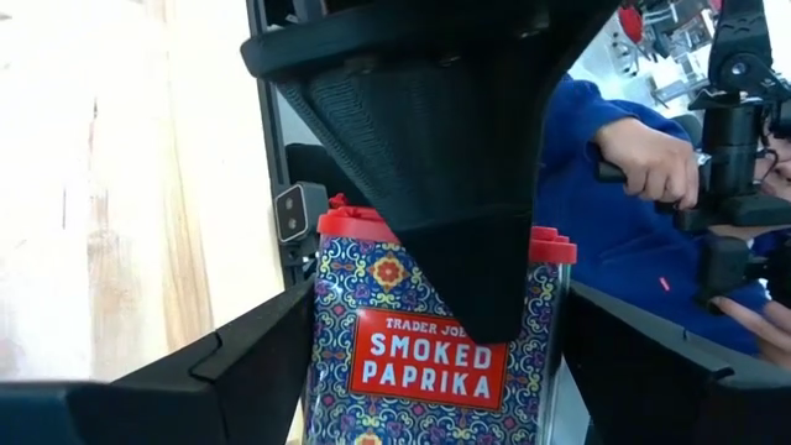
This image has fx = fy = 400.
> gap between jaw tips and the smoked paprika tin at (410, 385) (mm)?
25
